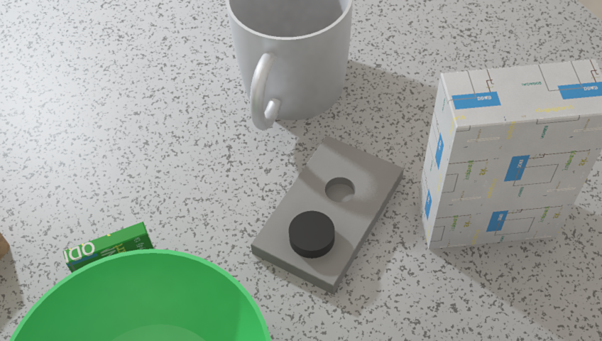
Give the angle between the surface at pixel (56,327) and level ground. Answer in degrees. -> approximately 58 deg
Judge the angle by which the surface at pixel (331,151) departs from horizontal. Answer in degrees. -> approximately 0 deg
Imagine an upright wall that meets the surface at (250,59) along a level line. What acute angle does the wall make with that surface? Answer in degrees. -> approximately 2 deg
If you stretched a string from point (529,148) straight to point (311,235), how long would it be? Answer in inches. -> approximately 6in
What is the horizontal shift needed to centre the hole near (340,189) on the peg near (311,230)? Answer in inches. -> approximately 2in
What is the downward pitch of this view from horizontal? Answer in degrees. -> approximately 55 deg
